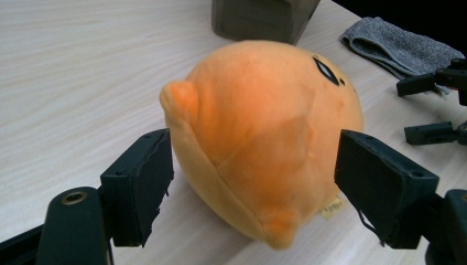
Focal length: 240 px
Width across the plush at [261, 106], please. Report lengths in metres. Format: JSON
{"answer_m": 0.113}

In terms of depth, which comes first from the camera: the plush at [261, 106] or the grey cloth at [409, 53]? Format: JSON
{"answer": "plush"}

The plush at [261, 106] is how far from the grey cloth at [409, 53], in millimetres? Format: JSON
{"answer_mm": 380}

